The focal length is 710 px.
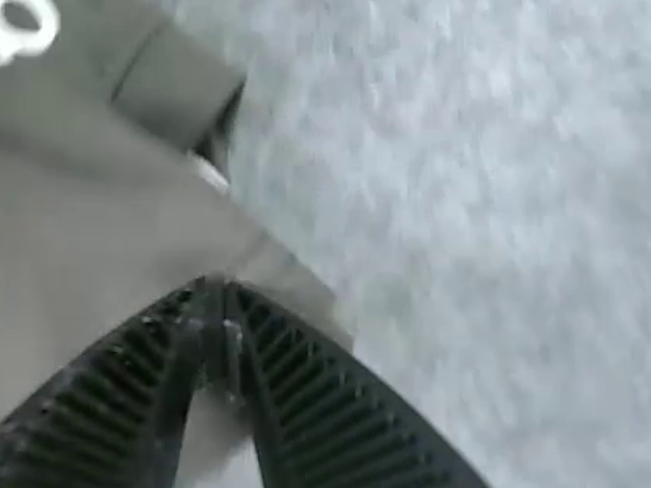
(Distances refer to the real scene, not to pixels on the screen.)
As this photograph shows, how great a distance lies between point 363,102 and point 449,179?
1.15 inches

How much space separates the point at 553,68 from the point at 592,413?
9.6 cm

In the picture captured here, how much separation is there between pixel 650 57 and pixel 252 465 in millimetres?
143

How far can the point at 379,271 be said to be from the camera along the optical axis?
182mm

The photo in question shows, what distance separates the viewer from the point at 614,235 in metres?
0.190

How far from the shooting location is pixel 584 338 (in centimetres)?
19.8

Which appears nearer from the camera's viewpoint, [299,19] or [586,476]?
[299,19]

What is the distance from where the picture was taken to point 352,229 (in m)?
0.177

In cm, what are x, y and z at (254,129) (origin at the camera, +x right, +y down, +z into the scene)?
(-1.7, -2.7, 16.5)

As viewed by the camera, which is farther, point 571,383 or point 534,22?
point 571,383

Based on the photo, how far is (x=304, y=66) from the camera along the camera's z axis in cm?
16.3

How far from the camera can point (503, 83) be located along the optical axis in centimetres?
17.2

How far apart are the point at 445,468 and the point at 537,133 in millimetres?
109

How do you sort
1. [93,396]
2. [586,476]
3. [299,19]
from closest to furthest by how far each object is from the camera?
1. [93,396]
2. [299,19]
3. [586,476]

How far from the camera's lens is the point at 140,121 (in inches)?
6.03

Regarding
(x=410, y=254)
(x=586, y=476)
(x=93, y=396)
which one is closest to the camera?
(x=93, y=396)

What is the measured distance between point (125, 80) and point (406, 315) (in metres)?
0.091

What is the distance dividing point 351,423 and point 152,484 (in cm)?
2.8

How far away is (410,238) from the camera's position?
180 millimetres

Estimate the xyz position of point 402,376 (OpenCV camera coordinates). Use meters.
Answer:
(0.020, 0.035, 0.192)

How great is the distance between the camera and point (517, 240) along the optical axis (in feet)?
0.608

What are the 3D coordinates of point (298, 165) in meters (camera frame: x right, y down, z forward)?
(-0.007, -0.019, 0.169)
